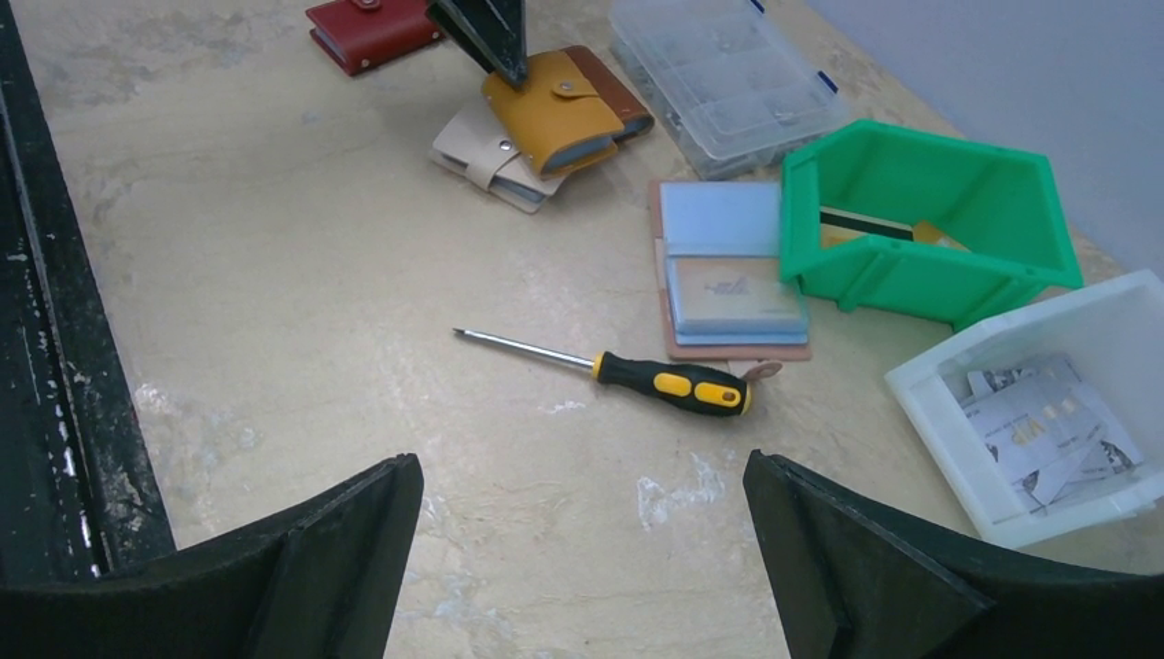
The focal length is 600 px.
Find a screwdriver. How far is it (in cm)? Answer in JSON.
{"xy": [696, 387], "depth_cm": 37.5}
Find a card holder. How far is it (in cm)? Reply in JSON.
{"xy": [474, 151], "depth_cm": 46.1}
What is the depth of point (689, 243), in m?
0.451
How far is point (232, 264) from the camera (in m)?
0.423
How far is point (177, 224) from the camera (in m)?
0.435
